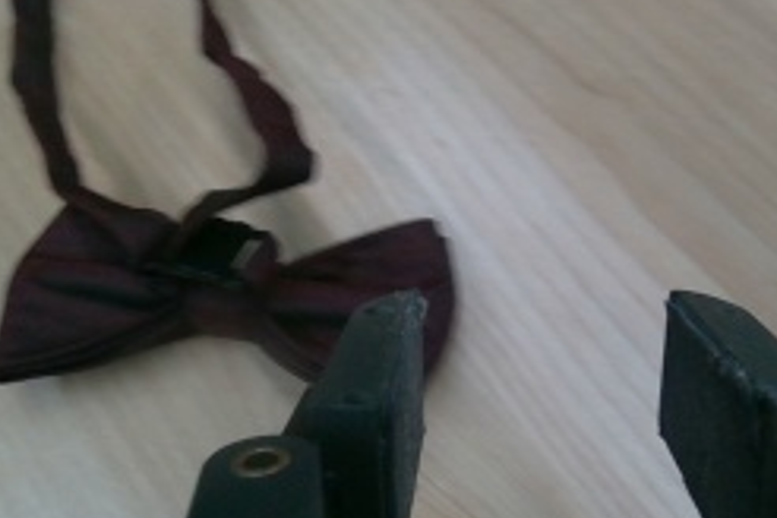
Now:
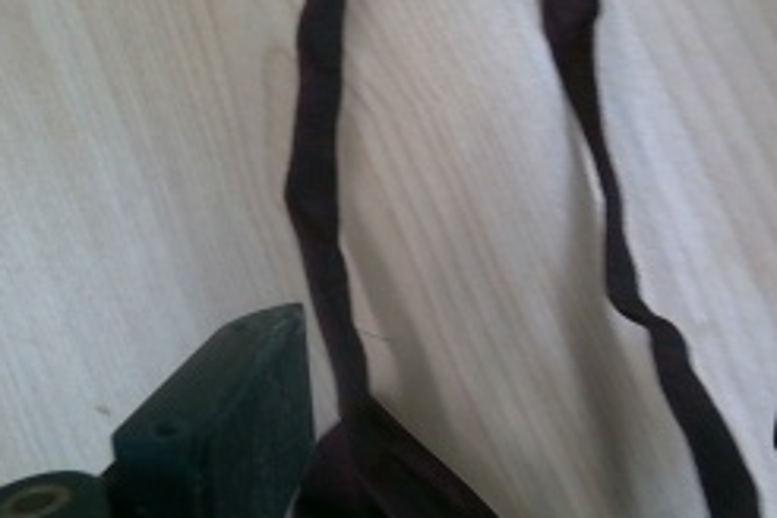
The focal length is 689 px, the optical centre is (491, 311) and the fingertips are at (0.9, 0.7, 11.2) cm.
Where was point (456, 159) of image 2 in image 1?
[138, 57]
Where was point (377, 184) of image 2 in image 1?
[87, 85]
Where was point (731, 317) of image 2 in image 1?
[333, 94]
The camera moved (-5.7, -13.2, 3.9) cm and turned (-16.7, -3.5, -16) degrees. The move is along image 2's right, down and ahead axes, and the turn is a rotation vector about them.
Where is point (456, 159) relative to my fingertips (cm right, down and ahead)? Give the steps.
Match in image 1: (138, 57)
Lens distortion: small
Without the rotation = (138, 57) rotated by (16.7, 3.5, 16) degrees = (254, -297)
Shift in y = -297 - 159 = -456 px
Pixels from centre = -297 - 311 = -608 px
Depth = (focal length * move down - pixels from centre * move ahead) / shift = (689 * (-13.2) - (-608) * 3.9) / (-456) = (-9094.8 - (-2371.2)) / (-456) = -6723.6 / (-456) = 14.7 cm
Right of the camera = (x - centre x) * depth / focal length = (456 - 491) * 14.7 / 689 = -0.7 cm
Down from the camera = (y - centre y) * depth / focal length = (159 - 311) * 14.7 / 689 = -3.2 cm
Offset = (right, down, depth) - fingertips = (-0.7, -3.2, 14.7) - (0.9, 0.7, 11.2) = (-1.6, -3.9, 3.5) cm
Is that point where the fingertips would close? no
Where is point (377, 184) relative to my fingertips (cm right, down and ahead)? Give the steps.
Match in image 1: (87, 85)
Lens distortion: small
Without the rotation = (87, 85) rotated by (16.7, 3.5, 16) degrees = (193, -275)
Shift in y = -275 - 184 = -459 px
Pixels from centre = -275 - 311 = -586 px
Depth = (focal length * move down - pixels from centre * move ahead) / shift = (689 * (-13.2) - (-586) * 3.9) / (-459) = (-9094.8 - (-2285.4)) / (-459) = -6809.4 / (-459) = 14.8 cm
Right of the camera = (x - centre x) * depth / focal length = (377 - 491) * 14.8 / 689 = -2.4 cm
Down from the camera = (y - centre y) * depth / focal length = (184 - 311) * 14.8 / 689 = -2.7 cm
Offset = (right, down, depth) - fingertips = (-2.4, -2.7, 14.8) - (0.9, 0.7, 11.2) = (-3.3, -3.4, 3.6) cm
Is that point where the fingertips would close? no
